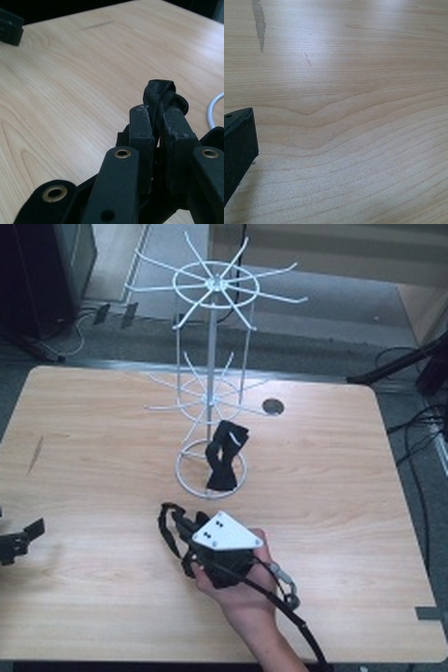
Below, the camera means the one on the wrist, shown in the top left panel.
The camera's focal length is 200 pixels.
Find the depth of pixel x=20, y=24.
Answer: 344 millimetres
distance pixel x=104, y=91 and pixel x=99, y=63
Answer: 66 millimetres
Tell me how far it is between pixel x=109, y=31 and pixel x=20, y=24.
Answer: 148 millimetres
